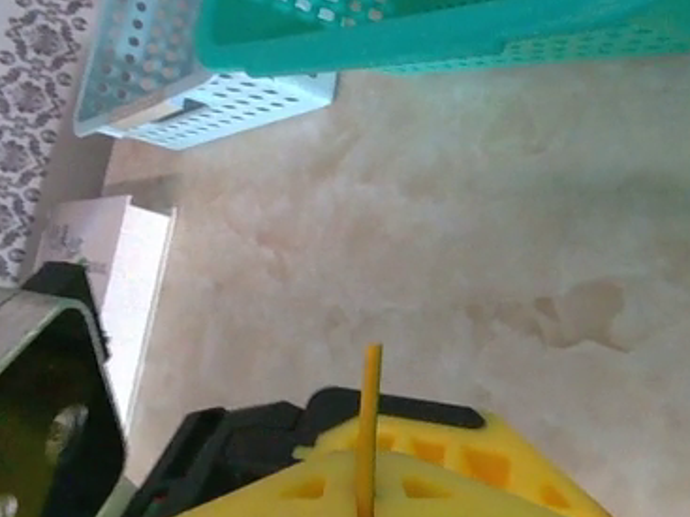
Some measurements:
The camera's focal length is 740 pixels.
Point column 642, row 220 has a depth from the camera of 277 mm.
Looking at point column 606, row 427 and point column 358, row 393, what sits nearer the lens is point column 358, row 393.
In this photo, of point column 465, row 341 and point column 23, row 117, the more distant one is point column 23, row 117.
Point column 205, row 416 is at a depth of 186 mm.
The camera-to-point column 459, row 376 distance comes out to 327 mm.
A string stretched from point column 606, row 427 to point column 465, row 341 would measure 75 mm.
